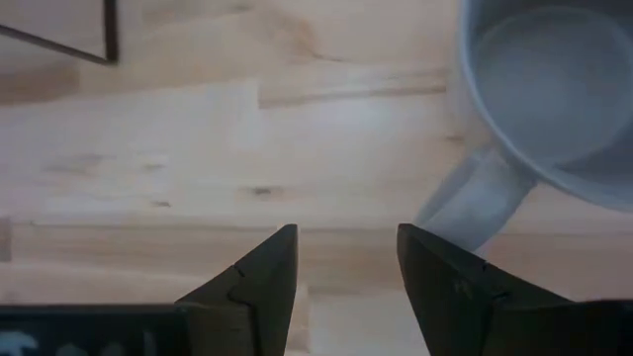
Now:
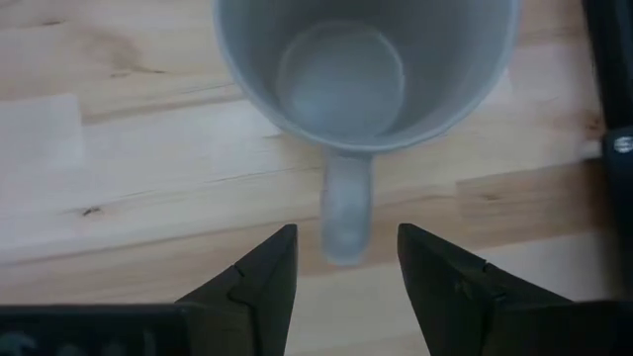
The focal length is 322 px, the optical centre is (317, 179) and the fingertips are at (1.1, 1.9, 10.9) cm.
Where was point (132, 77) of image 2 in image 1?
[310, 64]
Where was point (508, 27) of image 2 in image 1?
out of view
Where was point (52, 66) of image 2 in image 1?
[238, 52]
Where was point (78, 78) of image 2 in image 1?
[260, 64]
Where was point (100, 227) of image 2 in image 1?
[267, 208]
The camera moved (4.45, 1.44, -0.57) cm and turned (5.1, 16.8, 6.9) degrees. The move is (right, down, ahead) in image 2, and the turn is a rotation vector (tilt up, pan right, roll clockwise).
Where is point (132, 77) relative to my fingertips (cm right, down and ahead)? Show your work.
Same point in image 1: (310, 64)
Lens distortion: small
Corrected for the turn = (310, 64) rotated by (-5.1, -16.8, -6.9) degrees = (201, 98)
Disparity in x = 201 - 132 = 69 px
Pixels from centre = 201 - 317 = -116 px
Depth = (focal length * move right - pixels from centre * move ahead) / disparity = (322 * 4.45 - (-116) * (-0.57)) / 69 = (1432.9 - 66.12) / 69 = 1366.78 / 69 = 19.8 cm
Right of the camera ~ -11.6 cm
Down from the camera ~ -6.3 cm
Offset = (right, down, depth) - fingertips = (-11.6, -6.3, 19.8) - (1.1, 1.9, 10.9) = (-12.7, -8.2, 8.9) cm
If I closed now, would that point be between the fingertips? no
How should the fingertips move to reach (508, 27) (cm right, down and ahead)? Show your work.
Same point in image 1: out of view, so can't triangulate
Depth by eye ~ 10.5 cm
Right of the camera = (x - centre x) * depth / focal length = (508 - 317) * 10.5 / 322 = 6.2 cm
Down from the camera = (y - centre y) * depth / focal length = (27 - 179) * 10.5 / 322 = -5.0 cm
Offset = (right, down, depth) - fingertips = (6.2, -5.0, 10.5) - (1.1, 1.9, 10.9) = (5.1, -6.9, -0.4) cm
If I closed now, would that point be between the fingertips? no
